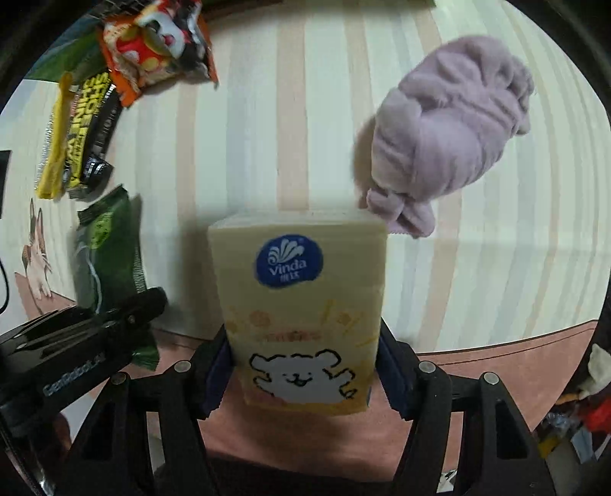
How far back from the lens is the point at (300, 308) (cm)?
Roughly 7.8 cm.
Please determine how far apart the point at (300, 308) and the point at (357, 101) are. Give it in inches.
Roughly 4.1 in.
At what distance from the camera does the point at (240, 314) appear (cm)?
Roughly 8.1 cm.
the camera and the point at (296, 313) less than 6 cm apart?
No.
